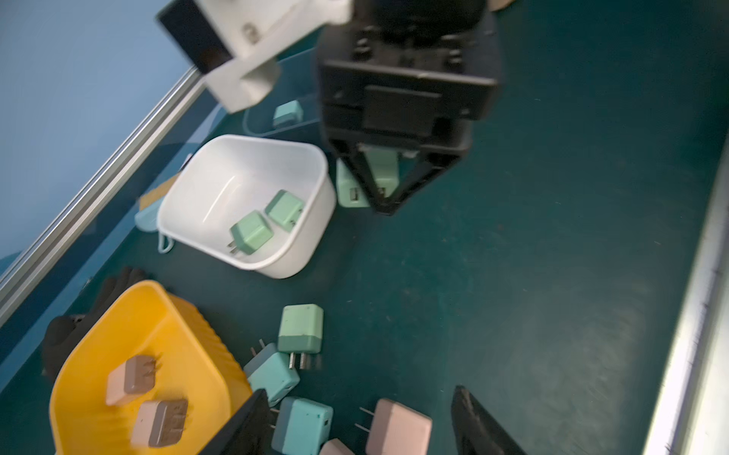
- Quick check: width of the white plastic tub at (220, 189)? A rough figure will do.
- 163 mm
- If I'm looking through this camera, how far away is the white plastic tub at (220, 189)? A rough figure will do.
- 415 mm
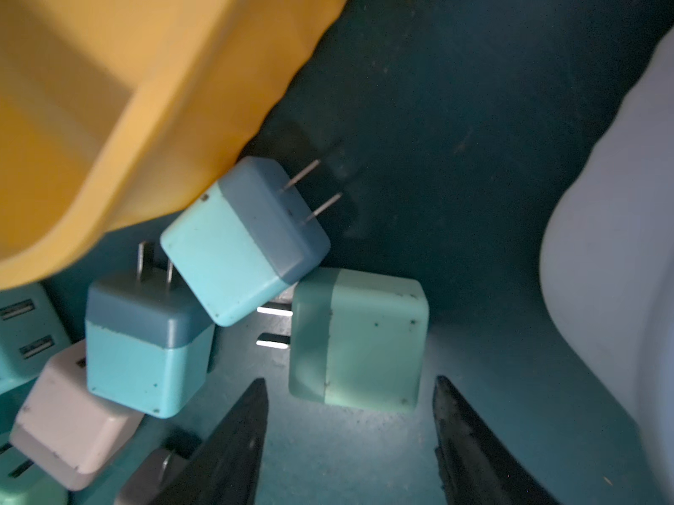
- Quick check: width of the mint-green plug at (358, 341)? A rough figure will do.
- 45 mm
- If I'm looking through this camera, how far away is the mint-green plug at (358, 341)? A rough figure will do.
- 94 mm
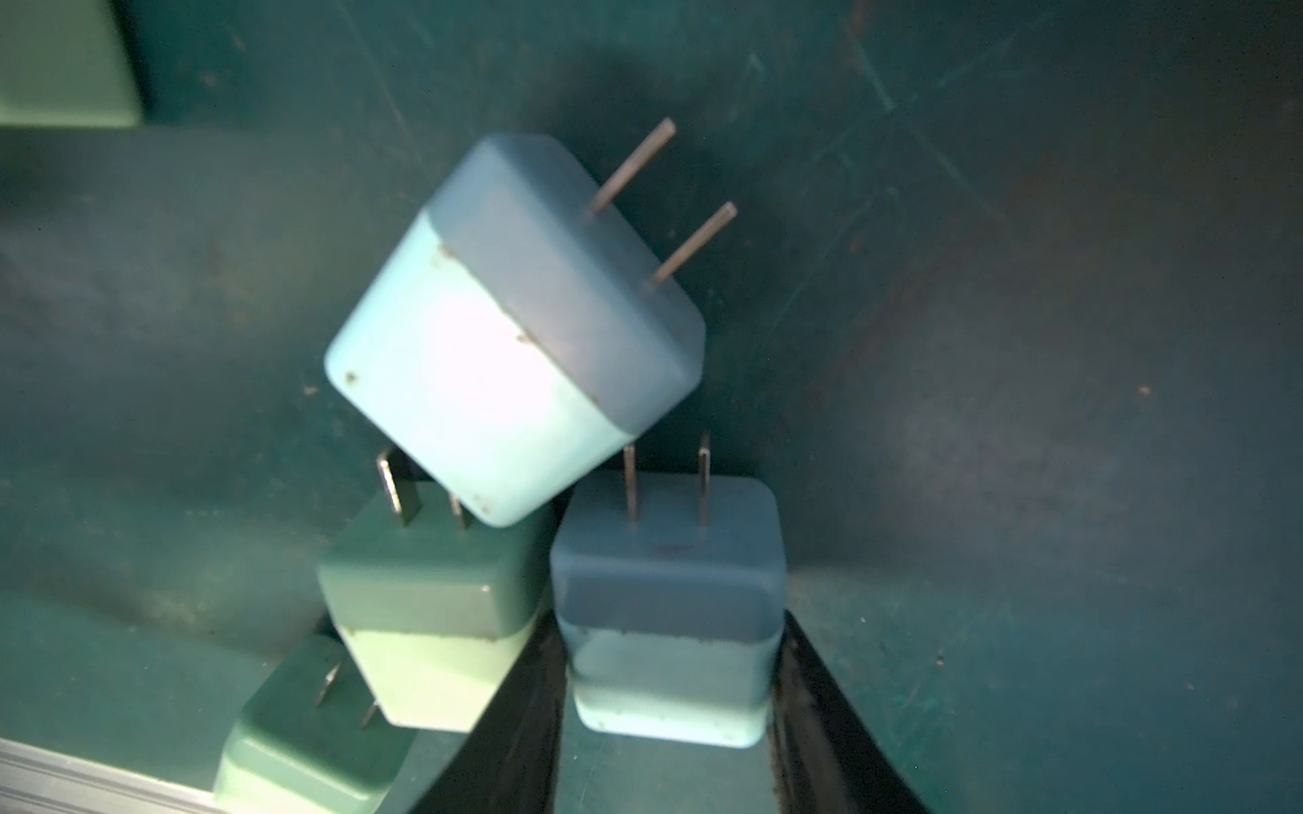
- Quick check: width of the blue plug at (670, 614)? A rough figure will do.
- 40 mm
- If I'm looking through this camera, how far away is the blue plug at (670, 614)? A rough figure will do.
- 78 mm
